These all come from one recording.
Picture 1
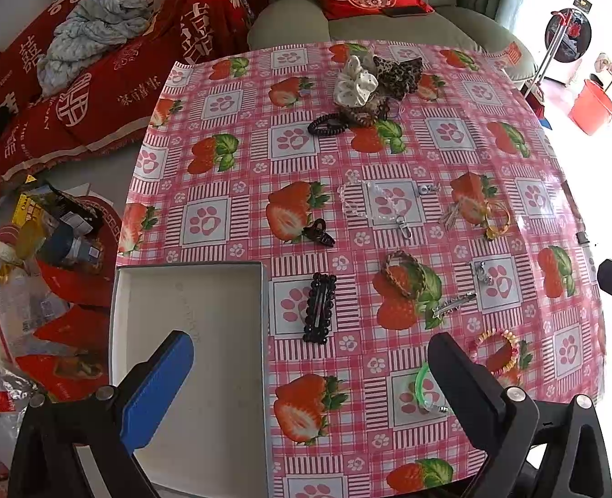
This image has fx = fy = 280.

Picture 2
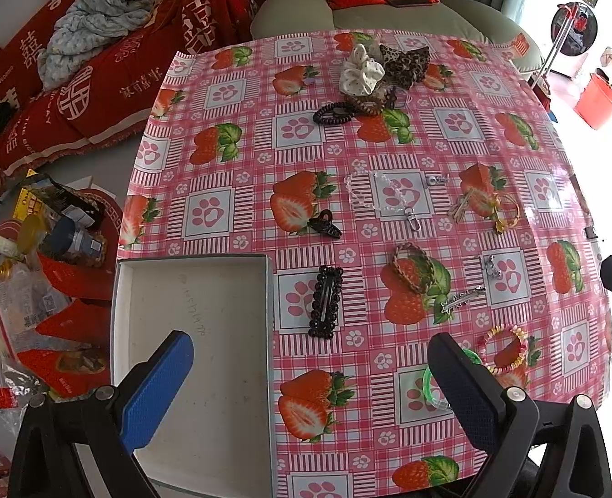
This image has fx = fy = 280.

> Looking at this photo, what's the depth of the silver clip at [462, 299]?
I'd estimate 28.4 cm.
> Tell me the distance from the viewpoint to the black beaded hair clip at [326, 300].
Estimated at 29.4 cm.
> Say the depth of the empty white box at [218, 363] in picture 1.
Estimated at 29.2 cm.
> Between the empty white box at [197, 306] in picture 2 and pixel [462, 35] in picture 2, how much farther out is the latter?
About 24.3 cm.
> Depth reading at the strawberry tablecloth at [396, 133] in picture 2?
Approximately 36.0 cm.
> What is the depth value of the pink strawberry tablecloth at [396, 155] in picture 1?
Somewhere near 36.9 cm.
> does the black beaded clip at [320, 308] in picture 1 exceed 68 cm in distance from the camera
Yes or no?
No
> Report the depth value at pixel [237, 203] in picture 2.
Roughly 35.3 cm from the viewpoint.
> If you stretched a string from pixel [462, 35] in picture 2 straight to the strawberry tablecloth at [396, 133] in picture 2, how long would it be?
About 61.0 cm.
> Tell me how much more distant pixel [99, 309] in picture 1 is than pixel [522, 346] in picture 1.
The gap is 18.7 cm.
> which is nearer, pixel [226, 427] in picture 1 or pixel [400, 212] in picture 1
Should be pixel [226, 427] in picture 1.
